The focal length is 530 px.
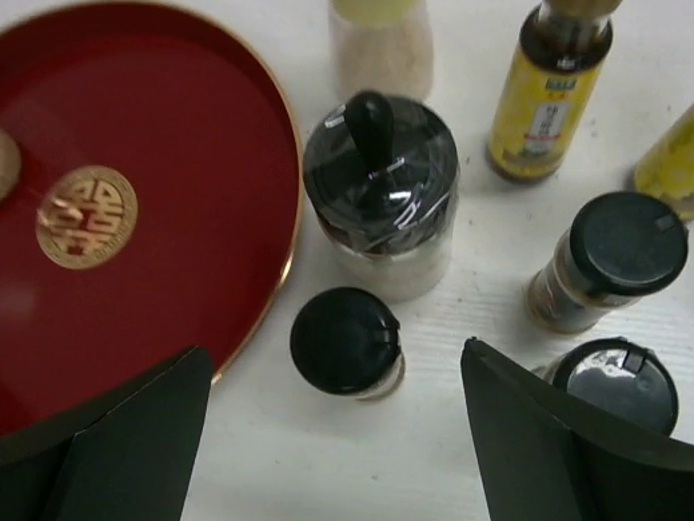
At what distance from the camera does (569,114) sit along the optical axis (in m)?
0.244

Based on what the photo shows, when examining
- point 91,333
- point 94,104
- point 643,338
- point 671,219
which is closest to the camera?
point 671,219

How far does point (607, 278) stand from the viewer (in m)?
0.186

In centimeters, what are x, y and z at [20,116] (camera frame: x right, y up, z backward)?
(-23.2, 10.2, -37.7)

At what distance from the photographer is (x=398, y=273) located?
0.244 meters

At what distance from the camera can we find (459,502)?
0.865 feet

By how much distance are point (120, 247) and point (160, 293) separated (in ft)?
0.141

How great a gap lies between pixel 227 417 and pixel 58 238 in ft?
0.542

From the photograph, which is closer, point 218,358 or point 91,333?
point 218,358

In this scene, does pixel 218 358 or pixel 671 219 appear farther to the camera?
pixel 218 358

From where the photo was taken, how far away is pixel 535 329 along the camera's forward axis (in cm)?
28.5

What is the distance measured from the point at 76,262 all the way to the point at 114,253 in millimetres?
26

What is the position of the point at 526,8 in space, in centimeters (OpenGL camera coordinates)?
(11.7, 16.4, -34.8)

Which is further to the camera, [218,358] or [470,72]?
[470,72]

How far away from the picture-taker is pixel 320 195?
0.680 ft

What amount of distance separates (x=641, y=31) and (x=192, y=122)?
0.293 meters

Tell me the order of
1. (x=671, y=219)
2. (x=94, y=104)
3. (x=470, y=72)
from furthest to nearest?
(x=94, y=104) > (x=470, y=72) > (x=671, y=219)

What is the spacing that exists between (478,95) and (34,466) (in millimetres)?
320

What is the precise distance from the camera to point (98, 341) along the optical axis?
12.44 inches

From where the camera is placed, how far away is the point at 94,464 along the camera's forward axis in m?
0.084

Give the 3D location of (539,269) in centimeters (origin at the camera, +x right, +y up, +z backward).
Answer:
(10.9, -0.5, -29.6)

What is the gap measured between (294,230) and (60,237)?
16.4cm

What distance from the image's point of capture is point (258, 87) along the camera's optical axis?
0.350 m
